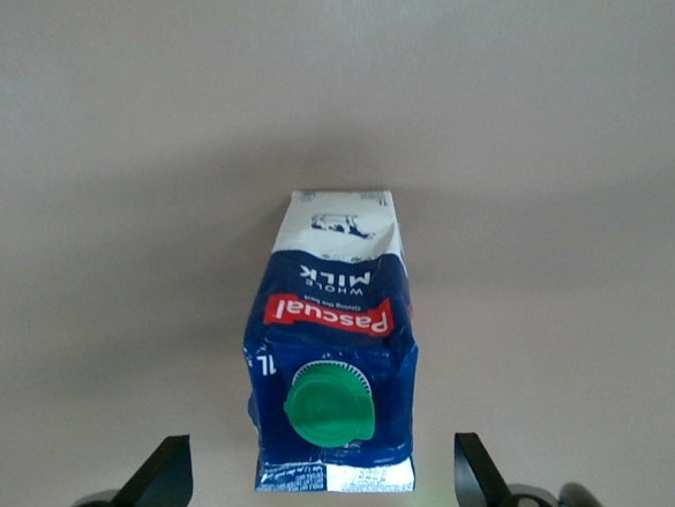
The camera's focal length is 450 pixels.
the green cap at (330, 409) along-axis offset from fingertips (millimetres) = 6
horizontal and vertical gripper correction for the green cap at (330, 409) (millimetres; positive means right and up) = (3, 10)
